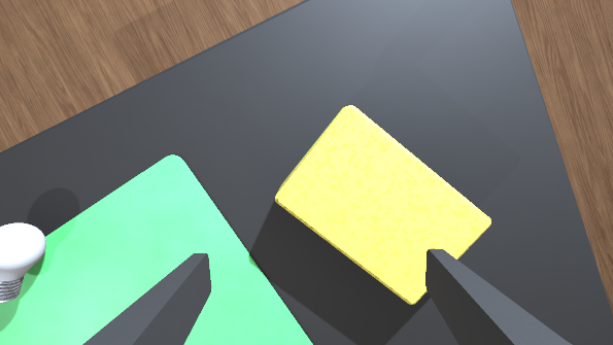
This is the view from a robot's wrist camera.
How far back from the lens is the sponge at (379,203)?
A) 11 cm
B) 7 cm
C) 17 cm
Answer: C) 17 cm
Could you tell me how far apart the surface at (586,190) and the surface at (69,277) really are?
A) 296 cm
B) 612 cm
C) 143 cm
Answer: C) 143 cm
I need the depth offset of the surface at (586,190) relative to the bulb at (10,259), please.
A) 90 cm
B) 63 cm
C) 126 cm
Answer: A) 90 cm
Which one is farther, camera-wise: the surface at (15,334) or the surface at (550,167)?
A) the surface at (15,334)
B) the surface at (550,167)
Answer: A) the surface at (15,334)
